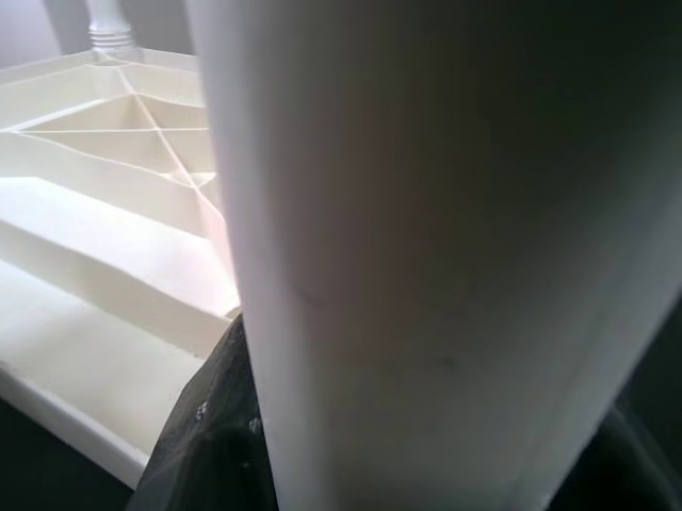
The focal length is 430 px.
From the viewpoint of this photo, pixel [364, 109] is 4.4 centimetres away.
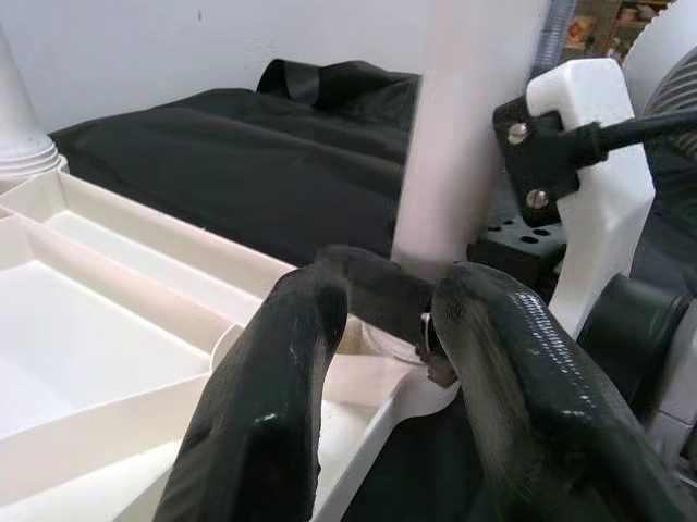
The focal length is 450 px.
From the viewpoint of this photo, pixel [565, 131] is 12.3 centimetres away.
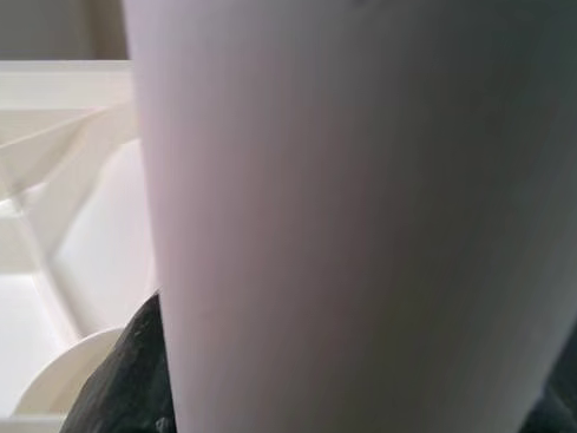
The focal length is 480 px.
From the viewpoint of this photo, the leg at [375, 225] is 4.5 centimetres away.
